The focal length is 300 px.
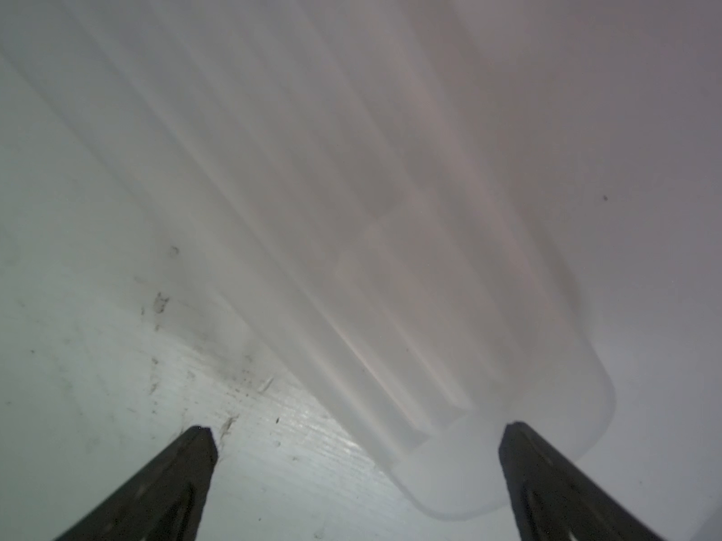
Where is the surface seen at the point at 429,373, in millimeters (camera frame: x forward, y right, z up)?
(110, 25, -35)

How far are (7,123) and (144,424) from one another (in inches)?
3.76

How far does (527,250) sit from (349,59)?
0.253ft

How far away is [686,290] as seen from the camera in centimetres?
10.7

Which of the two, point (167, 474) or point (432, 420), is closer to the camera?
point (167, 474)

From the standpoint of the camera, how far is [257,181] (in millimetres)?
89

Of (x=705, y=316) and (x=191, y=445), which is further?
(x=705, y=316)

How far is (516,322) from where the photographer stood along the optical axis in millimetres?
106

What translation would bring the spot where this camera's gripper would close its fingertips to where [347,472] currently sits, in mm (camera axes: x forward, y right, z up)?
(24, -5, -25)

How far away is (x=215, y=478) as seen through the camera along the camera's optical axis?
0.118 meters

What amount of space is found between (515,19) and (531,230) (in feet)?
0.185

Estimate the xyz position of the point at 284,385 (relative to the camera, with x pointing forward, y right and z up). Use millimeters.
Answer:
(108, -27, -38)

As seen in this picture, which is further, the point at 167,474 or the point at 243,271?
the point at 243,271

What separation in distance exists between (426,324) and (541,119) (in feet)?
0.225

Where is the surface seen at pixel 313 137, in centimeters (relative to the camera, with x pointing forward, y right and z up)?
(8.7, -1.4, 3.6)

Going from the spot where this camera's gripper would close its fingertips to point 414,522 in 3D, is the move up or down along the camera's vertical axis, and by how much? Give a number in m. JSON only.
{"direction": "down", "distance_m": 0.050}

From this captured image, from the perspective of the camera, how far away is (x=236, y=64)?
0.266ft

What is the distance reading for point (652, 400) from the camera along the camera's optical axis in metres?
0.118

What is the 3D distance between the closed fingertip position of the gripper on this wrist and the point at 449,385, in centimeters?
3.7

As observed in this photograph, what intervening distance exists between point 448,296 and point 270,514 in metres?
0.110

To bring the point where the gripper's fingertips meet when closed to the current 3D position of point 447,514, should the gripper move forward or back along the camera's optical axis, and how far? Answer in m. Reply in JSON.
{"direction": "forward", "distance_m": 0.032}

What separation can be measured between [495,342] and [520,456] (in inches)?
1.32

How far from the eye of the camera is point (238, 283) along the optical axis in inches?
3.83

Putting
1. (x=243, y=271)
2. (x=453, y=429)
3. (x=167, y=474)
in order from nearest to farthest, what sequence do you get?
(x=167, y=474)
(x=243, y=271)
(x=453, y=429)

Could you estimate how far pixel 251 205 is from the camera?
0.299ft

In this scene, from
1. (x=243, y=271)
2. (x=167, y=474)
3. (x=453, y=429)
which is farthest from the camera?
(x=453, y=429)

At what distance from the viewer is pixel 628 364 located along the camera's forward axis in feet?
0.373
